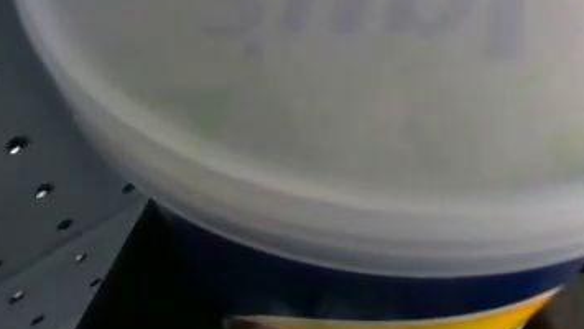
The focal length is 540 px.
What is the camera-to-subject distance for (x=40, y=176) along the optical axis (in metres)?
0.176

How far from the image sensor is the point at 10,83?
14.4 centimetres

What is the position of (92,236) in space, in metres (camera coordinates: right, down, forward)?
(-0.080, 0.029, 0.219)

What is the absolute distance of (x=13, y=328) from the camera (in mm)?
223

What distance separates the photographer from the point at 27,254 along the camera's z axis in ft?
0.659

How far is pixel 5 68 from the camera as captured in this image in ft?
0.459

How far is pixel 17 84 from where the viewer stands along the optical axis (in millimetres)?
146

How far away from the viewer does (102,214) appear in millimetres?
213

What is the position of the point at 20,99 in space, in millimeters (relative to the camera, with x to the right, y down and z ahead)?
(-76, -18, 150)

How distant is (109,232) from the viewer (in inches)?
8.85

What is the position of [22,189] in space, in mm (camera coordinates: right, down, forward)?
(-87, 8, 175)

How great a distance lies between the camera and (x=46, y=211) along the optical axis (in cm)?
19.0
